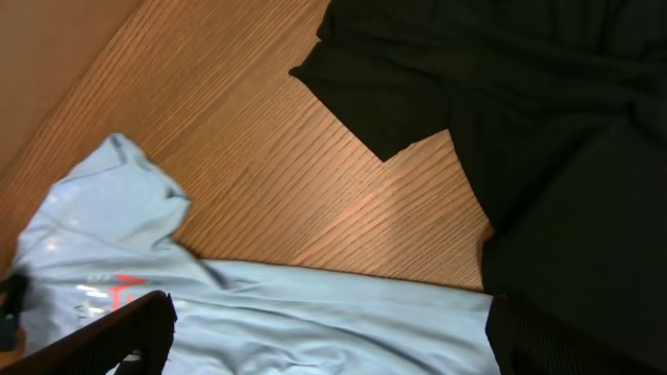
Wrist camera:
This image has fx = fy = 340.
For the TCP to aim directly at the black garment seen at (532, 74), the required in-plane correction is 194 millimeters to the right and 35 millimeters up.
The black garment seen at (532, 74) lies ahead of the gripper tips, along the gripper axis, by 271 millimeters.
